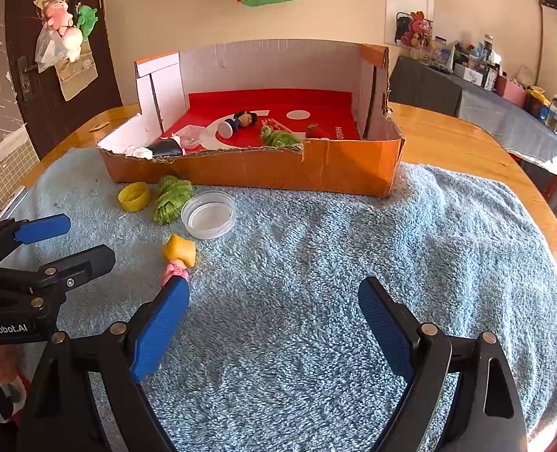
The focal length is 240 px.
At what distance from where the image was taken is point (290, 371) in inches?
3.96

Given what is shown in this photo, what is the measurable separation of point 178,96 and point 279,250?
0.304 meters

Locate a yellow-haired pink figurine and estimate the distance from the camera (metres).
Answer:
(178, 258), 0.134 metres

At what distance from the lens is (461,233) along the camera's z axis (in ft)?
0.496

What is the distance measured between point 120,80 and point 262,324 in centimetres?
185.3

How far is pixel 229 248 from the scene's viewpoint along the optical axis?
0.154 m

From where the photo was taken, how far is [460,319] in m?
0.104

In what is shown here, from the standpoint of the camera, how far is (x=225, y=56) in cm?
27.7

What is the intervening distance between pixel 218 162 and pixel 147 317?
0.389 ft

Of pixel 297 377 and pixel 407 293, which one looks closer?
pixel 297 377

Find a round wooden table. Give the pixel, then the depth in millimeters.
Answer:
[467,142], 284 millimeters

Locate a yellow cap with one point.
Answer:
(134,196)

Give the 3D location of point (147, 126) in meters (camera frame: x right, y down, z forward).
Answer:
(-0.166, -0.125, 0.249)

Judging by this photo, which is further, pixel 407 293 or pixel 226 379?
pixel 407 293

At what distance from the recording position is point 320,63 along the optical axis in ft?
0.882

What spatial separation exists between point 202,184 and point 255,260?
0.090m

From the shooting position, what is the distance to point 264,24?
2.973ft

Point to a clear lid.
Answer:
(209,215)

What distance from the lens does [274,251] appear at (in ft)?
0.491

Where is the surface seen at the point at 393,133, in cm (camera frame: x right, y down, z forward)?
(9.1, -7.1, 16.1)

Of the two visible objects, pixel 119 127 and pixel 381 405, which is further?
pixel 119 127

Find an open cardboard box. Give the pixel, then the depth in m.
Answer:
(351, 169), 0.157 m
